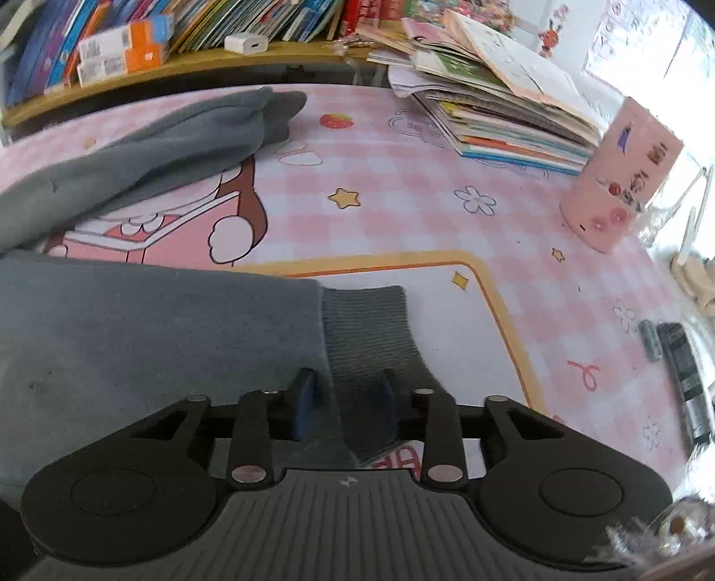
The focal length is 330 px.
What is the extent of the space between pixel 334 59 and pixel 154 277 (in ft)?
1.302

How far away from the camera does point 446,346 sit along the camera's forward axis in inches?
7.83

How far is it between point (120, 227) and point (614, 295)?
44.4 centimetres

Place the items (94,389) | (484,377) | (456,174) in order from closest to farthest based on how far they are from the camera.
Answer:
1. (94,389)
2. (484,377)
3. (456,174)

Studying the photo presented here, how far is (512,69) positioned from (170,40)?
0.467m

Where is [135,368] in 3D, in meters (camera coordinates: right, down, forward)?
(-0.105, 0.033, 0.140)

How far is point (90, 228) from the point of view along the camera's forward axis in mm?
211

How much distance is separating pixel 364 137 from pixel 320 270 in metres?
0.183

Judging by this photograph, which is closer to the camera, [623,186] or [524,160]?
[623,186]

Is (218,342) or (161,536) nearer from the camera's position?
(161,536)

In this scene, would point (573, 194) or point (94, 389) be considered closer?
point (94, 389)

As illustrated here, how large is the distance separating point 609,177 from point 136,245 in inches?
16.21

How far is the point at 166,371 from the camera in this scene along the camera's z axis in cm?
14.1

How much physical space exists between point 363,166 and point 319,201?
67mm

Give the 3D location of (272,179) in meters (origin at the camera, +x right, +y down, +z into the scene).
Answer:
(-0.063, -0.101, 0.262)

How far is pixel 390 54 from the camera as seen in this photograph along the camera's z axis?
34.3cm

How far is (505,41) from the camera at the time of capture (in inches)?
12.82

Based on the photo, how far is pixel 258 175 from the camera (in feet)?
0.862

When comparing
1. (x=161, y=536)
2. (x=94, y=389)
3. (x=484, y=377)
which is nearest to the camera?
(x=161, y=536)

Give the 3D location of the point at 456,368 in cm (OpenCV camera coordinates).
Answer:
(6.5, 4.1, 19.2)

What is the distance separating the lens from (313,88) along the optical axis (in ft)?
1.239

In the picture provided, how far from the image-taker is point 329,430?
0.137 meters

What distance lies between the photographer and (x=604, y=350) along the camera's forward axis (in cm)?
21.5
